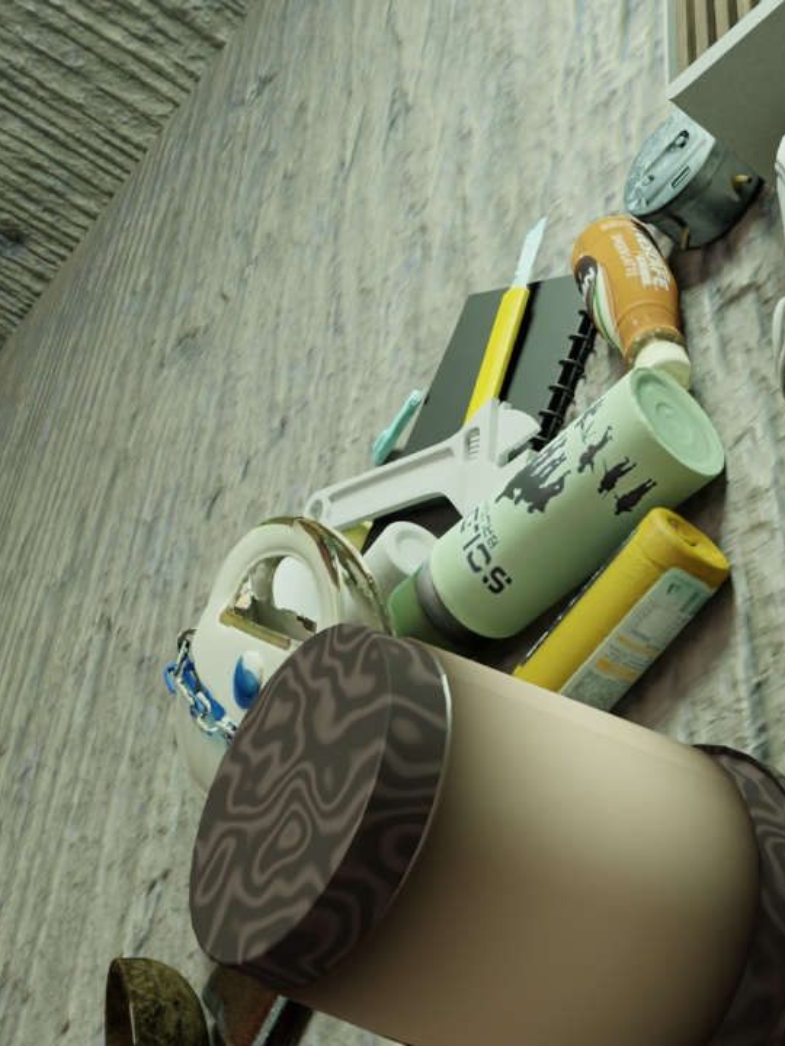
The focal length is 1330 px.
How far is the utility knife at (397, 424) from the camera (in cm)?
107.1
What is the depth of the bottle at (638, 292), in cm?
83.7
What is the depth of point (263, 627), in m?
0.81
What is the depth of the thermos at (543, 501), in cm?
79.4
